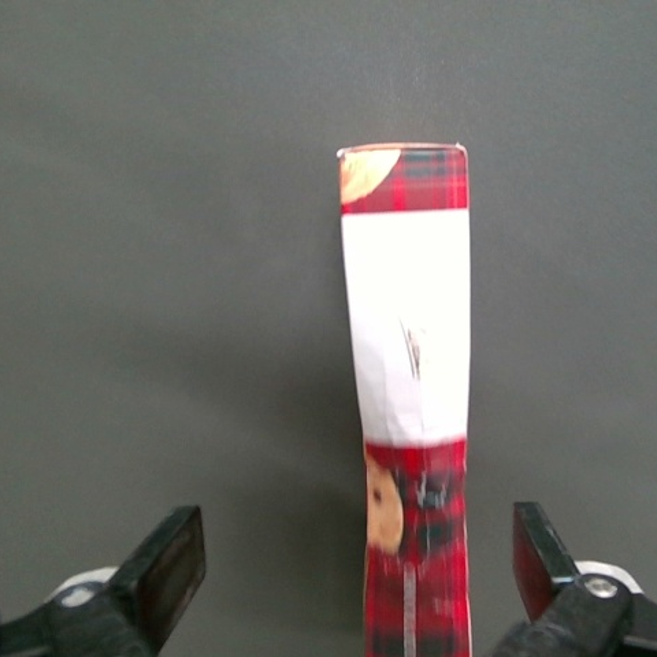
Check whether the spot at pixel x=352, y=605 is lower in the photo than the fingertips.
yes
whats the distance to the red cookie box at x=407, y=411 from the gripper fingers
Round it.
0.04 m
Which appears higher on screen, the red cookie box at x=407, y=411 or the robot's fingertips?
the red cookie box at x=407, y=411
